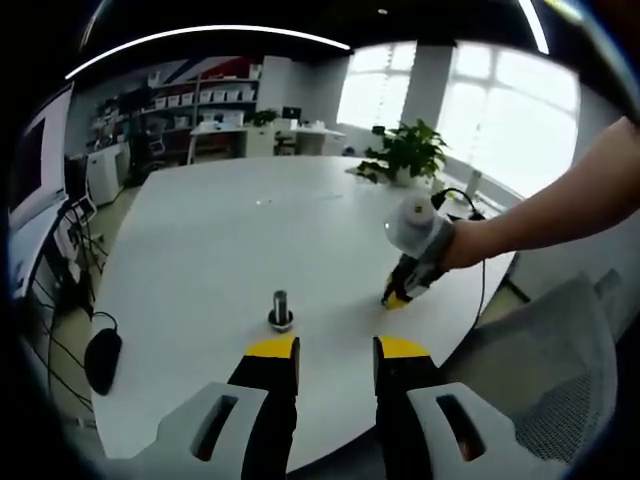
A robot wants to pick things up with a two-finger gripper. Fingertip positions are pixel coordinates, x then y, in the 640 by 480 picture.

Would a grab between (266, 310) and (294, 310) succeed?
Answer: Yes

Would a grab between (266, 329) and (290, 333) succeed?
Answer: No

